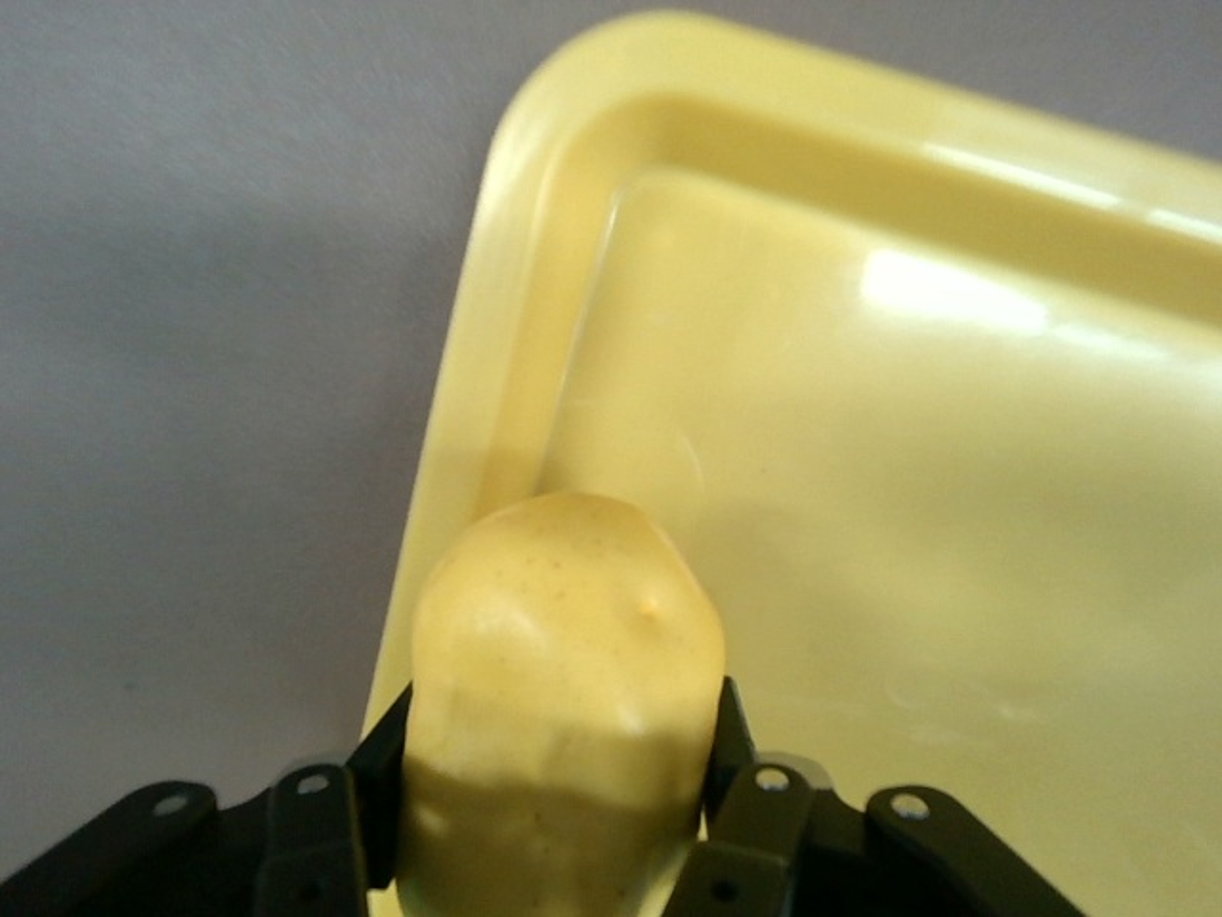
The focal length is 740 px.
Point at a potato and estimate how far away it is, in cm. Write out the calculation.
Position in the image: (569, 644)
Edge pixels: (412, 698), (715, 717)
Apparent size = sqrt((715 - 412)^2 + (717 - 698)^2) = 304 px
Physical size: about 5.4 cm
Depth = focal length * physical size / apparent size = 740 * 5.4 / 304 = 13.1 cm
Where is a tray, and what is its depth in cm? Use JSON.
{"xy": [881, 325], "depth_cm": 18.2}
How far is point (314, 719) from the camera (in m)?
0.22
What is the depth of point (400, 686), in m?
0.19
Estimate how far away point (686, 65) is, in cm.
16.0
